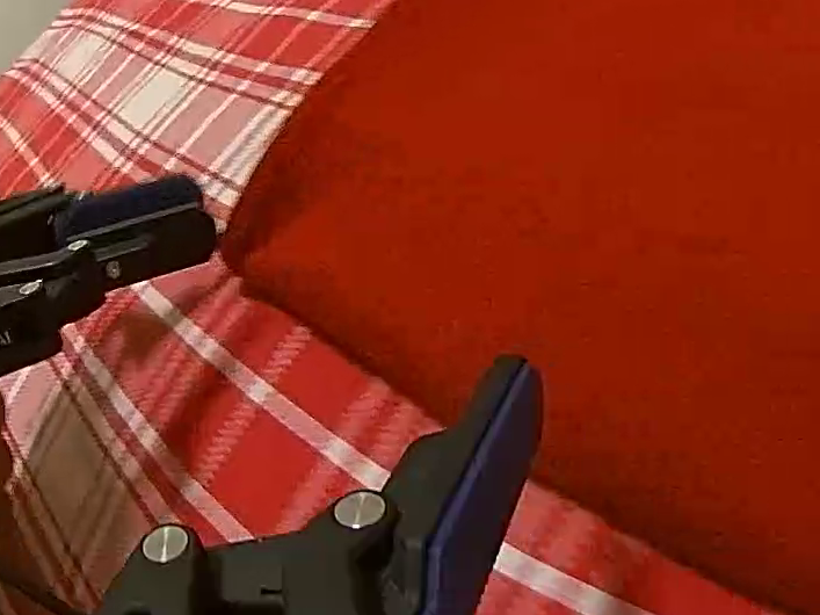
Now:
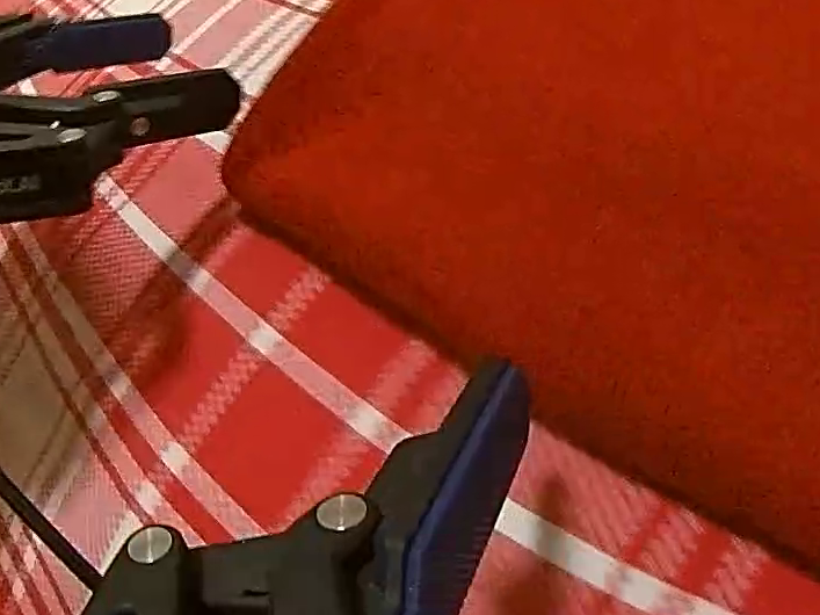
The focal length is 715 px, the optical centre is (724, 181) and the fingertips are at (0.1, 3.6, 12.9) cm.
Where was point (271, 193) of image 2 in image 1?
[270, 270]
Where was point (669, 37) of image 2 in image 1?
[610, 101]
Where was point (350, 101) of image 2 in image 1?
[331, 181]
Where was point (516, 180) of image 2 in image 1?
[487, 247]
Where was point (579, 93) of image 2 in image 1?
[534, 161]
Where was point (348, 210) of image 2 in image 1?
[339, 281]
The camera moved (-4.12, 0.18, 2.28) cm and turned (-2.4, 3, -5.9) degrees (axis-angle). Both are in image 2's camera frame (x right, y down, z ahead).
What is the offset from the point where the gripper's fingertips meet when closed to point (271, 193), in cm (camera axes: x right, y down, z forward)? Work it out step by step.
Match in image 1: (270, 270)
Lens distortion: too large to triangulate
Depth: about 16.9 cm
Right of the camera: about -12.5 cm
Down from the camera: about 0.3 cm
From the fingertips = (right, down, depth) - fingertips = (-12.5, 0.3, 16.9) - (0.1, 3.6, 12.9) = (-12.6, -3.3, 4.0) cm
Between the fingers? no
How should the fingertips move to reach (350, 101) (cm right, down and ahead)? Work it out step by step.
Match in image 1: (331, 181)
Lens distortion: too large to triangulate
Depth: about 17.9 cm
Right of the camera: about -10.4 cm
Down from the camera: about -2.2 cm
From the fingertips = (right, down, depth) - fingertips = (-10.4, -2.2, 17.9) - (0.1, 3.6, 12.9) = (-10.5, -5.8, 5.0) cm
Between the fingers? no
